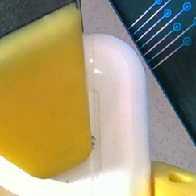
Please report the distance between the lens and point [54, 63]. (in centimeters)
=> It's about 6.2 centimeters away.
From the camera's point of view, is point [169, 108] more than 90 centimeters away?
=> no
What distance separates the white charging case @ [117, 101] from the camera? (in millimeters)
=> Roughly 77 millimeters from the viewpoint.
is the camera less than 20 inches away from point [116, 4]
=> no
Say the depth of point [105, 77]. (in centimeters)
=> 7.8 centimeters from the camera.
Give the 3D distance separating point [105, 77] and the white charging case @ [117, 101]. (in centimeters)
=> About 0.7 centimeters apart.
